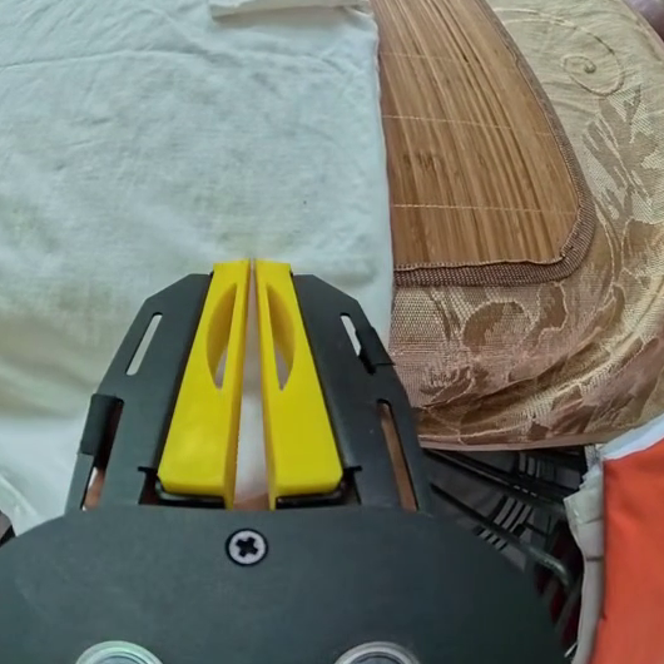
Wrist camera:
Pixel x=164, y=466 or pixel x=520, y=271: which one is nearer the camera?
Options: pixel x=520, y=271 | pixel x=164, y=466
pixel x=164, y=466
How far is it from pixel x=444, y=269 over to pixel x=172, y=159?
Options: 6.5cm | 4.1cm | 16.0cm | 10.1cm
16.0cm
Work out which of pixel x=172, y=159 and pixel x=457, y=362 is closer to the camera.
Options: pixel x=172, y=159 | pixel x=457, y=362
pixel x=172, y=159
Pixel x=204, y=40 is how far from the camera?
Options: 32.1cm | 17.5cm
17.5cm
What's the depth of pixel x=251, y=581 in this frame?
Options: 3.1cm | 4.6cm | 6.7cm
4.6cm
Does pixel x=444, y=269 fall at a range of less than 10cm from the camera?
Options: No | Yes
No
